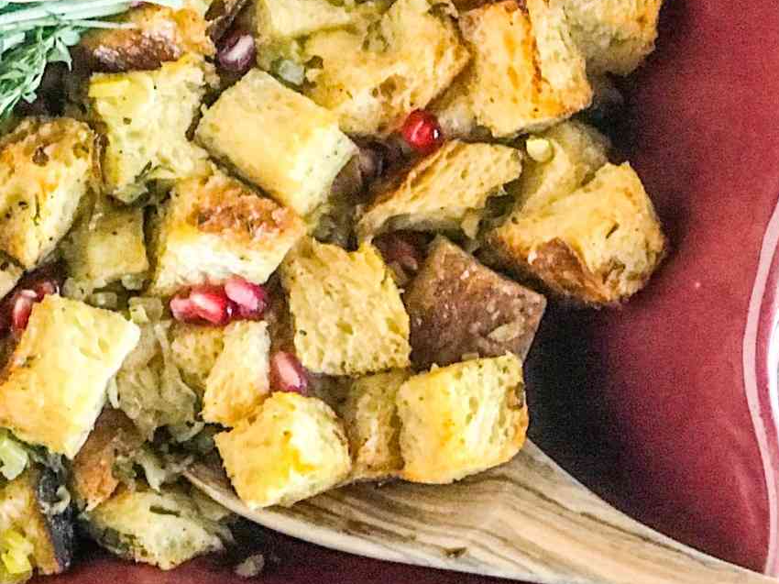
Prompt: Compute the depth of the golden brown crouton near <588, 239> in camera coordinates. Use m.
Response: 0.355

